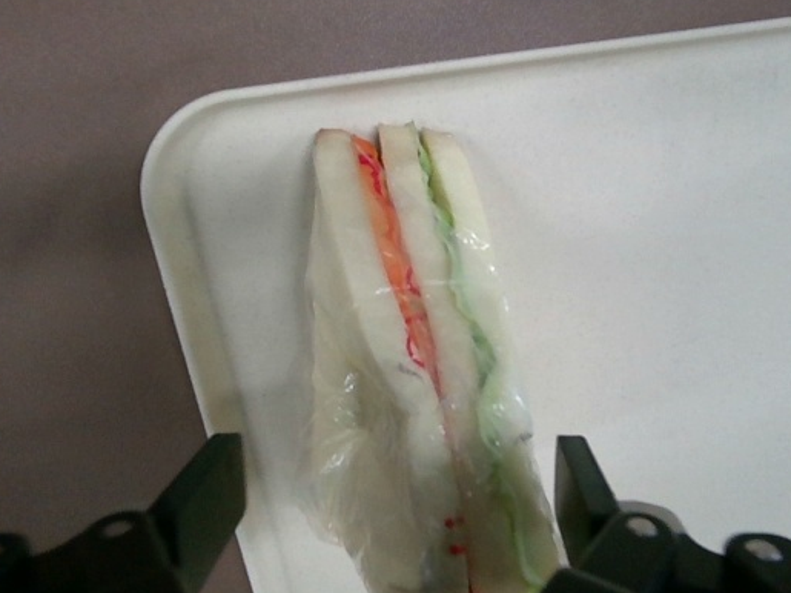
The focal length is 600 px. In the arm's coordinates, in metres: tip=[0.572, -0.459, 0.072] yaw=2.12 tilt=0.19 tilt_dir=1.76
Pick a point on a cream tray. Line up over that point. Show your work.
Cream tray: at (721, 266)
Spot straight below the gripper: (403, 449)
Error right in the image ≈ 0.142 m
Error up in the image ≈ 0.027 m
Image right, in the arm's axes = (cos(yaw), sin(yaw)) = (cos(2.12), sin(2.12)) = (-0.522, 0.853)
Image up, in the arm's axes = (-sin(yaw), cos(yaw)) = (-0.853, -0.522)
Move = error right × image right + error up × image up = 0.142 × (-0.522, 0.853) + 0.027 × (-0.853, -0.522) = (-0.097, 0.107) m
Target = tip + move = (0.572, -0.459) + (-0.097, 0.107) = (0.475, -0.352) m
Distance to move = √((-0.097)² + 0.107²) = 0.144 m
Lined up before the move (within 0.02 m)? 0.144 ≥ 0.02, so no
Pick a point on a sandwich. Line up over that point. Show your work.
Sandwich: at (413, 343)
Spot straight below the gripper: (403, 449)
Error right in the image ≈ 0.004 m
Error up in the image ≈ 0.029 m
Image right, in the arm's axes = (cos(yaw), sin(yaw)) = (cos(2.12), sin(2.12)) = (-0.522, 0.853)
Image up, in the arm's axes = (-sin(yaw), cos(yaw)) = (-0.853, -0.522)
Move = error right × image right + error up × image up = 0.004 × (-0.522, 0.853) + 0.029 × (-0.853, -0.522) = (-0.027, -0.012) m
Target = tip + move = (0.572, -0.459) + (-0.027, -0.012) = (0.545, -0.471) m
Distance to move = √((-0.027)² + (-0.012)²) = 0.030 m
Lined up before the move (within 0.02 m)? 0.030 ≥ 0.02, so no
